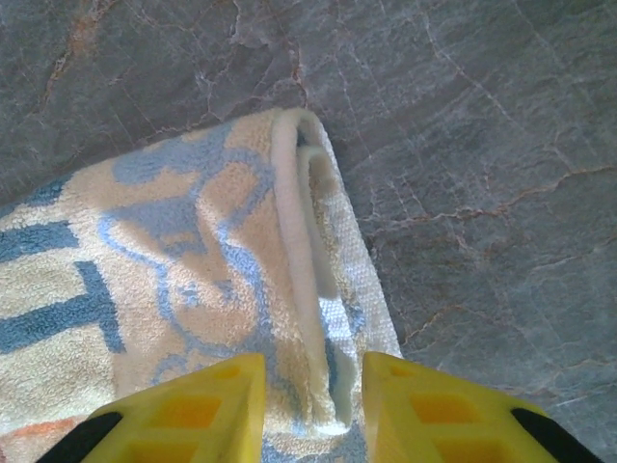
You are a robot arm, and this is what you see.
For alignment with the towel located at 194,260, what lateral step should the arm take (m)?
0.034 metres left
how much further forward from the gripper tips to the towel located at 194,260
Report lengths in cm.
2.5 centimetres
